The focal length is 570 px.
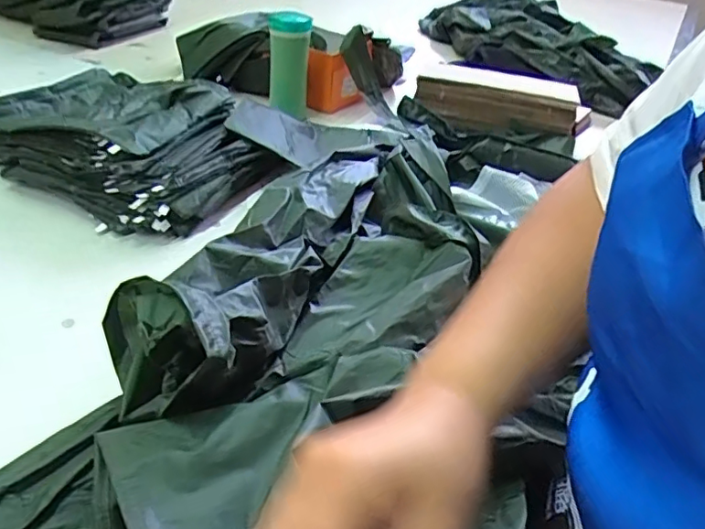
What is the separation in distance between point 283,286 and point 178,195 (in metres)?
0.279

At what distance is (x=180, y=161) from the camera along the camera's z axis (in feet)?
2.575

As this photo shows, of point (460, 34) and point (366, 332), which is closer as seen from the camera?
point (366, 332)

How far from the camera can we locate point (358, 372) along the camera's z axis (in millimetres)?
465

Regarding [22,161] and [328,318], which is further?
[22,161]

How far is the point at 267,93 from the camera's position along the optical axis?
4.174 feet

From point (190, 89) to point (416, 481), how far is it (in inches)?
35.43

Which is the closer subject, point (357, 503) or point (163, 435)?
point (357, 503)

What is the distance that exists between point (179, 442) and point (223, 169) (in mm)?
496

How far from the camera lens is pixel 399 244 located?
663 millimetres

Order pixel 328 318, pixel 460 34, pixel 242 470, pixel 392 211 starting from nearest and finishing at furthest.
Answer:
1. pixel 242 470
2. pixel 328 318
3. pixel 392 211
4. pixel 460 34

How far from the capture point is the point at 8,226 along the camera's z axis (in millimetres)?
704

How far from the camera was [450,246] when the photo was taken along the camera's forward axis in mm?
621

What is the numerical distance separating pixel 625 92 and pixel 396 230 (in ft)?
3.315

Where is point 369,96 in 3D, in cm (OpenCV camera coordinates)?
(3.6, -35.7, 121.9)

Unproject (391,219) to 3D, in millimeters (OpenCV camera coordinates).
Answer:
(48, -55, 702)

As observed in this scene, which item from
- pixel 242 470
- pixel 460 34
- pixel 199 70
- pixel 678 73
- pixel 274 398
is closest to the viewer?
pixel 678 73

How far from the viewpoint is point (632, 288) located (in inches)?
8.51

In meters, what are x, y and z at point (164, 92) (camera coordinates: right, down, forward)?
(-0.328, -0.299, 0.984)

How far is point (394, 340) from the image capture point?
20.65 inches

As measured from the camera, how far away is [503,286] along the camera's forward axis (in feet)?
1.078

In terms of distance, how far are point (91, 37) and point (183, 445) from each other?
4.118 feet
